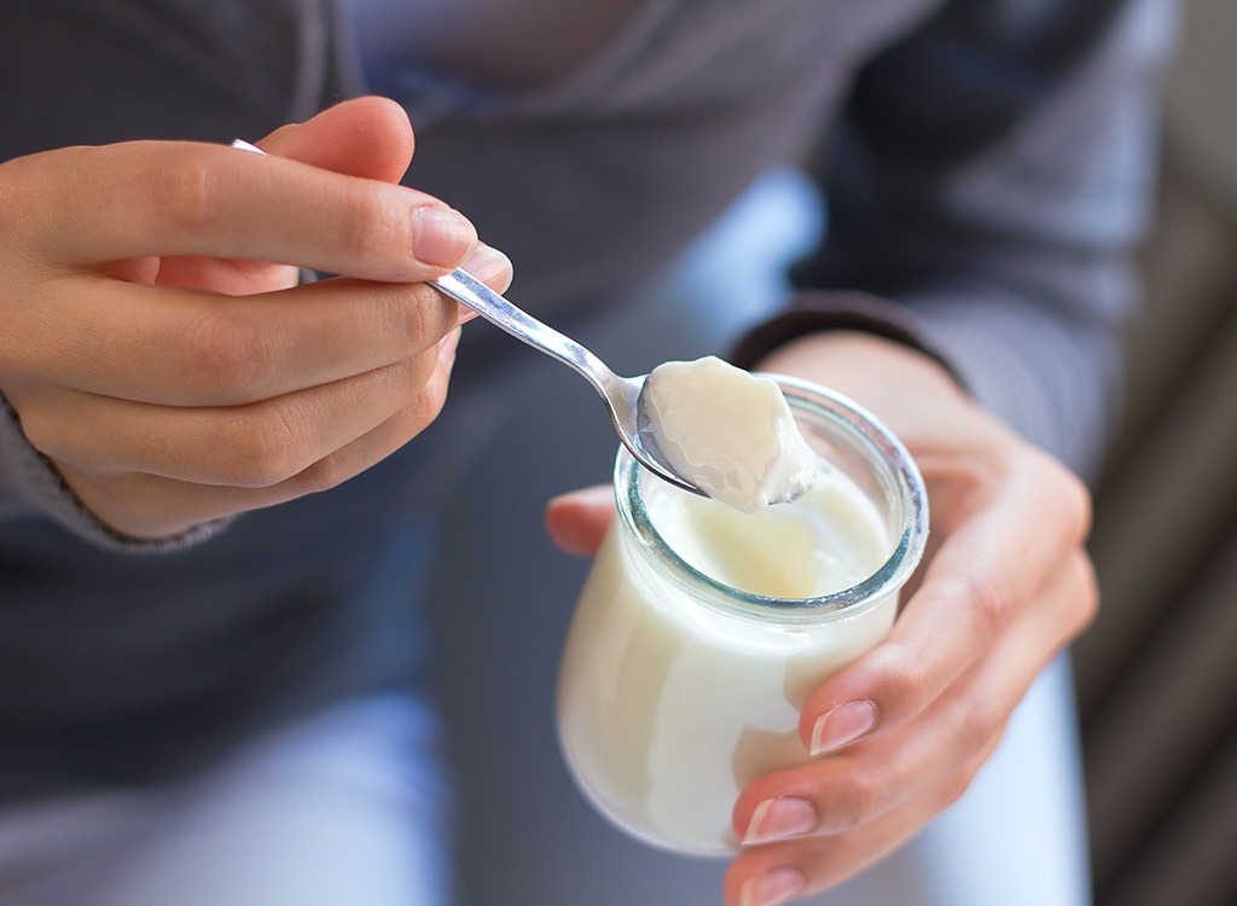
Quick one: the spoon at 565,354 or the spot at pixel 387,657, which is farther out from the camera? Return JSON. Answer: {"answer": "spot at pixel 387,657"}
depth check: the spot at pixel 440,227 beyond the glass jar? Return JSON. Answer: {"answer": false}
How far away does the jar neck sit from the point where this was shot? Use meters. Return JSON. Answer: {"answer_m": 0.389}
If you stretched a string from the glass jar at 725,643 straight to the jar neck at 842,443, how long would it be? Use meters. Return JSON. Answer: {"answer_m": 0.059}
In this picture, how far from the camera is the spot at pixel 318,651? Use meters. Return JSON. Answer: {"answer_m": 0.544}
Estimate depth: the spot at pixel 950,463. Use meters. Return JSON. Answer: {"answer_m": 0.425}
